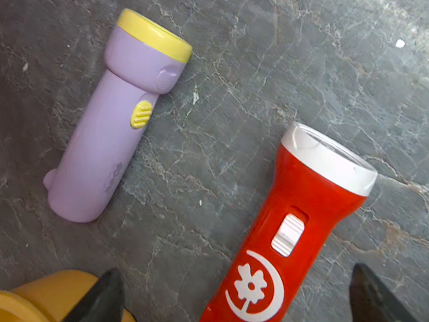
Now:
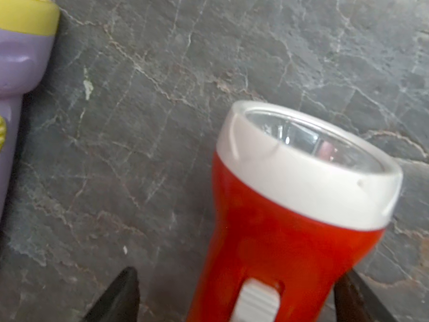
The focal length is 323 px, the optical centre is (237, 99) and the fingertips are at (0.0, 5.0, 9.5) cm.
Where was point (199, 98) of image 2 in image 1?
[265, 116]
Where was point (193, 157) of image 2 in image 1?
[255, 151]
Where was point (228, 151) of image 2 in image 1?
[290, 143]
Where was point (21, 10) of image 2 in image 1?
[178, 47]
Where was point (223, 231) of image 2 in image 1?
[279, 186]
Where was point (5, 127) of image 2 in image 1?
[151, 111]
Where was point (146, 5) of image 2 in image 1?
[242, 55]
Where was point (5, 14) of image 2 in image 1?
[172, 49]
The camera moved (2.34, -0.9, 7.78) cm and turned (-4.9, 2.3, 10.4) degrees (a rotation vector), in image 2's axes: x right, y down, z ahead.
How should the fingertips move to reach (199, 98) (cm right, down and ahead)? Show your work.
In image 1: (265, 116)
Lens distortion: small
Without the rotation = (265, 116) rotated by (4.9, -2.3, -10.4) degrees = (252, 84)
Parallax in x = 252 − 199 = 53 px
Pixels from centre = 252 − 237 = 15 px
Depth = (focal length × move right − pixels from centre × move ahead) ÷ parallax = (323 × 2.34 − 15 × 7.78) ÷ 53 = (755.82 − 116.7) ÷ 53 = 639.12 ÷ 53 = 12.1 cm
Right of the camera = (x − centre x) × depth ÷ focal length = (199 − 237) × 12.1 ÷ 323 = -1.4 cm
Down from the camera = (y − centre y) × depth ÷ focal length = (98 − 99) × 12.1 ÷ 323 = 0.0 cm
Offset = (right, down, depth) − fingertips = (-1.4, 0.0, 12.1) − (0.0, 5.0, 9.5) = (-1.4, -5.0, 2.6) cm
Would closing now pinch that exact spot? no
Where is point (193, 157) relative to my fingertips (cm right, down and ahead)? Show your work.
In image 1: (255, 151)
Lens distortion: small
Without the rotation = (255, 151) rotated by (4.9, -2.3, -10.4) degrees = (248, 120)
Parallax in x = 248 − 193 = 55 px
Pixels from centre = 248 − 237 = 11 px
Depth = (focal length × move right − pixels from centre × move ahead) ÷ parallax = (323 × 2.34 − 11 × 7.78) ÷ 55 = (755.82 − 85.58) ÷ 55 = 670.24 ÷ 55 = 12.2 cm
Right of the camera = (x − centre x) × depth ÷ focal length = (193 − 237) × 12.2 ÷ 323 = -1.7 cm
Down from the camera = (y − centre y) × depth ÷ focal length = (157 − 99) × 12.2 ÷ 323 = 2.2 cm
Offset = (right, down, depth) − fingertips = (-1.7, 2.2, 12.2) − (0.0, 5.0, 9.5) = (-1.7, -2.8, 2.7) cm
Would closing now pinch that exact spot? no
